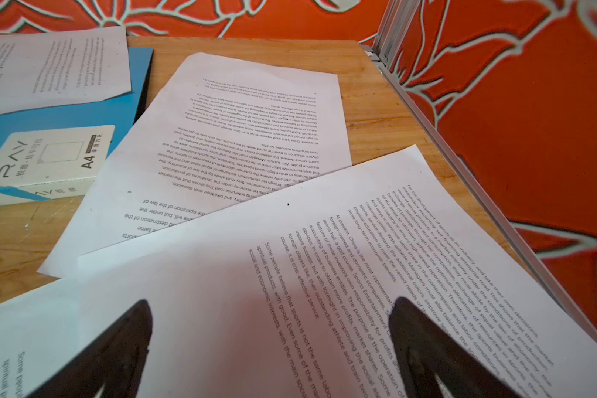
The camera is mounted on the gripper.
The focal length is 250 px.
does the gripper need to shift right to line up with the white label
No
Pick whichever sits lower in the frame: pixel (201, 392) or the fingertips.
Pixel (201, 392)
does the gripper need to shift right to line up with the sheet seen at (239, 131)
No
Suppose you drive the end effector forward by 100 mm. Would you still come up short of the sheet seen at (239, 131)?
Yes
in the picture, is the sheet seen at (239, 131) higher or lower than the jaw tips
Higher
